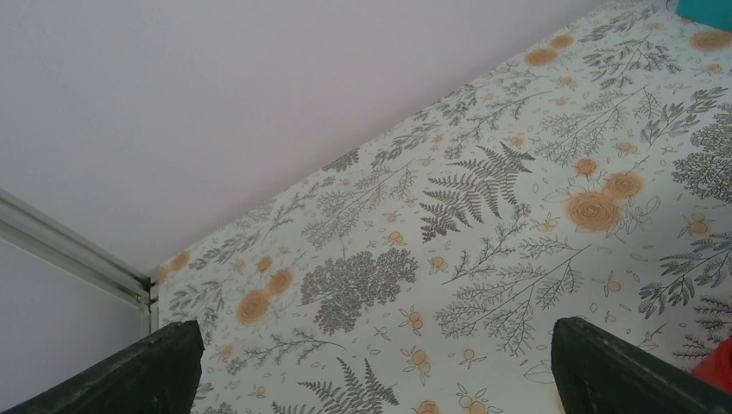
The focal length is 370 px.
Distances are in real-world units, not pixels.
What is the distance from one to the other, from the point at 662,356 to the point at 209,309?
0.433 meters

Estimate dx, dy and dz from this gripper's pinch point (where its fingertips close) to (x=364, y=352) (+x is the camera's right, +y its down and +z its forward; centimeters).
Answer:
(-0.4, 10.0, 24.7)

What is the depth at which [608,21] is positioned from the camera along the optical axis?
508mm

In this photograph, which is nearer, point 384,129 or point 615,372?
point 615,372

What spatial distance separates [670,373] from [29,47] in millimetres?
478

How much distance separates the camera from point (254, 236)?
486mm

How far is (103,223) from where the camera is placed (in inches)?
18.30

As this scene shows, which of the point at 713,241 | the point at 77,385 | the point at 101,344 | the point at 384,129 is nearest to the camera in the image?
the point at 77,385

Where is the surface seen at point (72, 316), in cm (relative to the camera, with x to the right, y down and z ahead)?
(-33.0, 12.3, 41.3)

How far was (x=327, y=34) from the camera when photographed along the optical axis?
0.428 meters

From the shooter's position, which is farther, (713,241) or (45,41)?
(45,41)

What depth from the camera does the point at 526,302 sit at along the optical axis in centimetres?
32.0

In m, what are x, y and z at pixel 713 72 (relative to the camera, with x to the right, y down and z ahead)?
(0.374, -0.145, 0.401)

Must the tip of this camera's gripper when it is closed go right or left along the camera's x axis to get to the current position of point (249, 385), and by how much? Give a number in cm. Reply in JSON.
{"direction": "left", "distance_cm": 11.7}

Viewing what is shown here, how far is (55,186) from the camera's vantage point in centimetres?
41.6

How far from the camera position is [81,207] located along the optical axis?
0.442 metres

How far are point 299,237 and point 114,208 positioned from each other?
0.232 m

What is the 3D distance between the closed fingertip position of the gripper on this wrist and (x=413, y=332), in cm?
25.9

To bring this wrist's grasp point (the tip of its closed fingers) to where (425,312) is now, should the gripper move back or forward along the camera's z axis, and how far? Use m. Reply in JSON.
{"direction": "forward", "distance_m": 0.251}

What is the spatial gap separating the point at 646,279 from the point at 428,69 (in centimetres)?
35.4

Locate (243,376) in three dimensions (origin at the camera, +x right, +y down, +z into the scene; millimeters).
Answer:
(-122, 169, 368)

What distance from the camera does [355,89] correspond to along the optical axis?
19.16 inches

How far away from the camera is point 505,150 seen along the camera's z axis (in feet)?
1.414

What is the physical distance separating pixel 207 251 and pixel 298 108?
22.6cm

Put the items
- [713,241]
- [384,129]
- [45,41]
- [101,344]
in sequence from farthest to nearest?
[384,129], [101,344], [45,41], [713,241]

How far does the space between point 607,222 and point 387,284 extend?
0.213 meters

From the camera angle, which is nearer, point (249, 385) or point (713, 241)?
point (713, 241)
